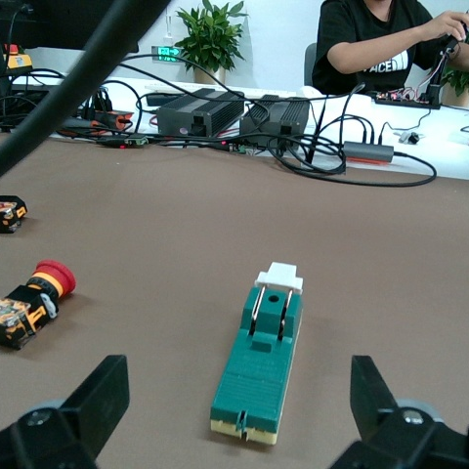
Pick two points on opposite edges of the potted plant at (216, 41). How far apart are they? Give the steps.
True size ≈ 51.1 cm
Opposite edges: (181, 40), (238, 42)
Apparent size = √((238 - 181)² + (42 - 40)²) = 57 px
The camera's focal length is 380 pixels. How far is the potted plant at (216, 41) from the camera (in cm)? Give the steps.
Depth = focal length · true size / apparent size = 380 · 51.1 / 57 = 340.7 cm
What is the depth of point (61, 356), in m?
0.297
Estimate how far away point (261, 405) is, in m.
0.239
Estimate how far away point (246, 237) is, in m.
0.461
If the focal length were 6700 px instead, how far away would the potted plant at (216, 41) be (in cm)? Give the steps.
Depth = focal length · true size / apparent size = 6700 · 51.1 / 57 = 6006.5 cm
